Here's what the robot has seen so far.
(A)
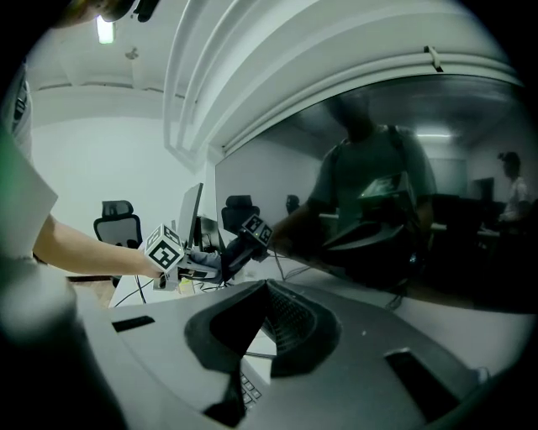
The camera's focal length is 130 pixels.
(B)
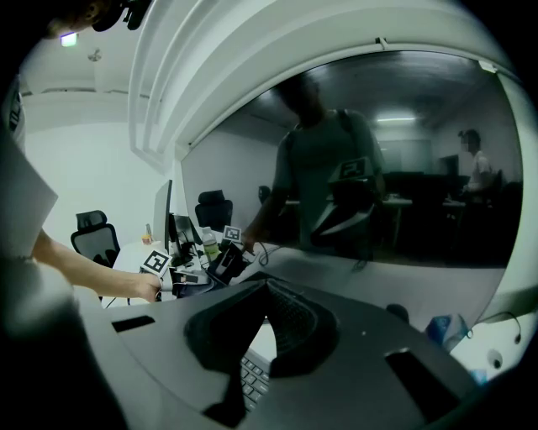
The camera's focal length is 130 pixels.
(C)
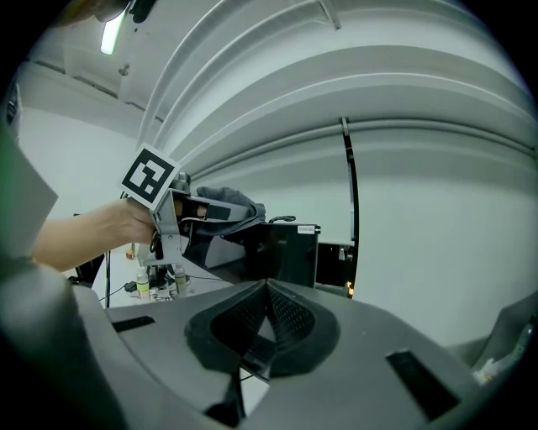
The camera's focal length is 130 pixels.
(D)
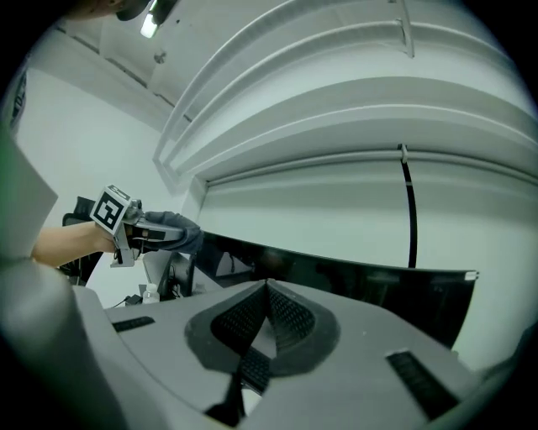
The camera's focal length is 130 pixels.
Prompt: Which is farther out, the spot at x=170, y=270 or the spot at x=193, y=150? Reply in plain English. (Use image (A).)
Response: Of the spot at x=170, y=270 and the spot at x=193, y=150, the more distant from the viewpoint is the spot at x=193, y=150.

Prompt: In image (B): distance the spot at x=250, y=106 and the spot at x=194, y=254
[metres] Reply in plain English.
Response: The direct distance between the spot at x=250, y=106 and the spot at x=194, y=254 works out to 0.86 m.

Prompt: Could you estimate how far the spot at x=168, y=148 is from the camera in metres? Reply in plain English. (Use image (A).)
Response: The depth of the spot at x=168, y=148 is 1.48 m.

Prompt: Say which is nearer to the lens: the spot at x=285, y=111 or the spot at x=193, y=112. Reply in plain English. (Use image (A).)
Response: Of the spot at x=285, y=111 and the spot at x=193, y=112, nearest the camera position is the spot at x=285, y=111.

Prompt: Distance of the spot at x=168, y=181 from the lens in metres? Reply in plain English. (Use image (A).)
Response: The depth of the spot at x=168, y=181 is 1.52 m.

